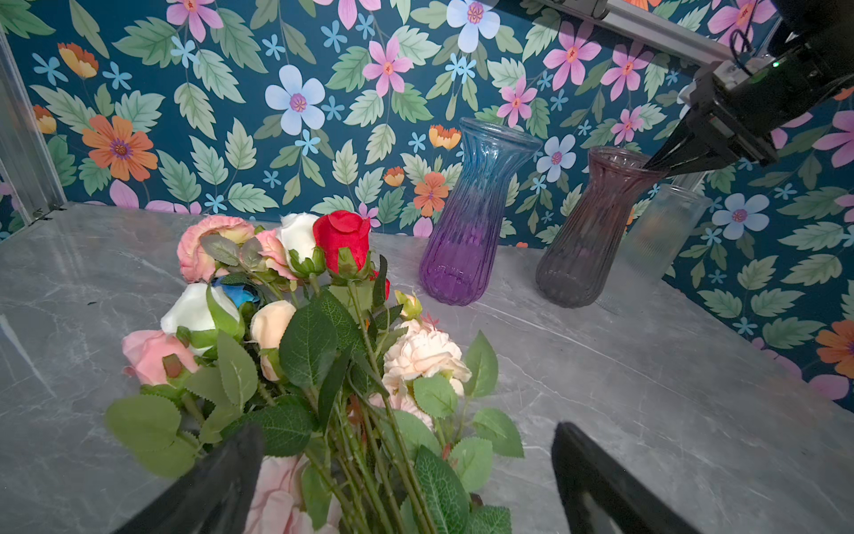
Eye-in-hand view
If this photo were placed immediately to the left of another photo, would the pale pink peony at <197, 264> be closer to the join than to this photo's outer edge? No.
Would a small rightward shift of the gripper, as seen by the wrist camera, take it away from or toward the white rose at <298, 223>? Away from.
